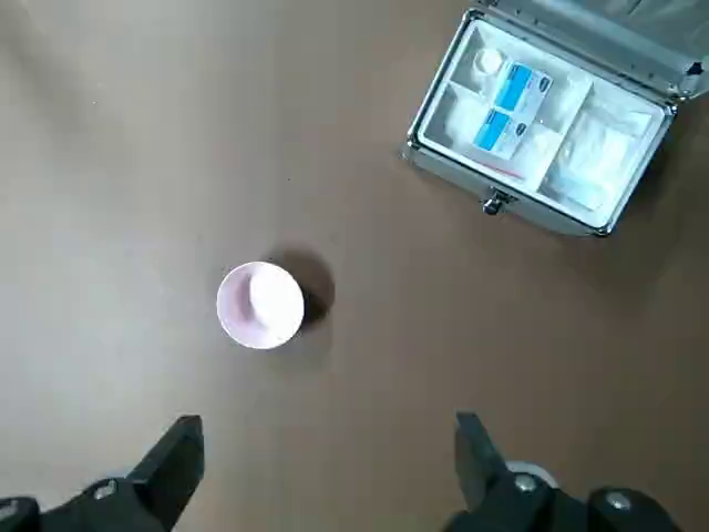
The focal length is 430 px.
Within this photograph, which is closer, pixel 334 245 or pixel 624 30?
pixel 624 30

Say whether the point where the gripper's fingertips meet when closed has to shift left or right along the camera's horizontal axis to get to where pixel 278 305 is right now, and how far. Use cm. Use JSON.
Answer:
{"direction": "left", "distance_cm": 10.2}

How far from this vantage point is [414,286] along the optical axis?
0.604m

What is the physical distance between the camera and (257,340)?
59.4cm

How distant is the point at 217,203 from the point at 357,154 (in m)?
0.209

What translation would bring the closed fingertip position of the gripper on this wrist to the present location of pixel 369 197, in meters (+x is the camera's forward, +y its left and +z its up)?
(0.439, -0.027, 0.152)

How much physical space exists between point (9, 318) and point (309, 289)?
461 millimetres

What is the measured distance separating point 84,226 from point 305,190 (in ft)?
1.083

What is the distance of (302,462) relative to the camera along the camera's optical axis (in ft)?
2.104

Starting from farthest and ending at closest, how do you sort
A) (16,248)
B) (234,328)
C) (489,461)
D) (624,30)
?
(16,248)
(234,328)
(624,30)
(489,461)

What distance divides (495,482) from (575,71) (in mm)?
494

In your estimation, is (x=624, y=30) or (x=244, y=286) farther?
(x=244, y=286)

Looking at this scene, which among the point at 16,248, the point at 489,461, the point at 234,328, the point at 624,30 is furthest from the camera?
the point at 16,248

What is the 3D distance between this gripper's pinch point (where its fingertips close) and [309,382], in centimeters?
49.0

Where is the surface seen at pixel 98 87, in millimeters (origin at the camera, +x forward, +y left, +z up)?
(600, 364, 255)

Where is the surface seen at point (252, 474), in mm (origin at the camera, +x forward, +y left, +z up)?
(648, 158, -315)

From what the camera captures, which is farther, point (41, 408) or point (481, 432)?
point (41, 408)

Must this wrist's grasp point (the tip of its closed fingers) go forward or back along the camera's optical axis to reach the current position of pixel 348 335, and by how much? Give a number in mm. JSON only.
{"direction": "forward", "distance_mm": 462}

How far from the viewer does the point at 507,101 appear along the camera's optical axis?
46.2 cm

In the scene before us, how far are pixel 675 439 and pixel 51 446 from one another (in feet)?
3.046

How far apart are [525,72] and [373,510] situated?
623 mm

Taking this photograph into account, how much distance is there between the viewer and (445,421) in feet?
2.039

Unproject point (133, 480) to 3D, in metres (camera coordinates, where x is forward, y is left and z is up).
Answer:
(0.105, 0.055, -0.052)

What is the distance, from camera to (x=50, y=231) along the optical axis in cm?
62.6

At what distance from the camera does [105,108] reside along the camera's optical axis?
23.70 inches

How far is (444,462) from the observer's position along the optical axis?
0.628 m

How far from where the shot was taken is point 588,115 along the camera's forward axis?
47.5cm
